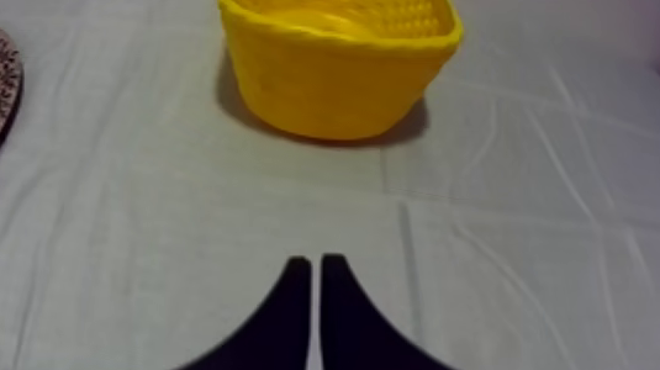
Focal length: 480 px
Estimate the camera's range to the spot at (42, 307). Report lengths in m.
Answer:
Roughly 0.235 m.
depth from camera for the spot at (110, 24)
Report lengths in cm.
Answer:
It's roughly 41.6 cm from the lens.
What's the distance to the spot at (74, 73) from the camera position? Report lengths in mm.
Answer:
Roughly 363 mm from the viewpoint.
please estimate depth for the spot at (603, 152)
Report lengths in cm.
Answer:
Close to 45.5 cm.
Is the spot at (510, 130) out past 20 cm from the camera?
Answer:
Yes
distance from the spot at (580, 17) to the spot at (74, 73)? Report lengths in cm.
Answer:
~66.1 cm
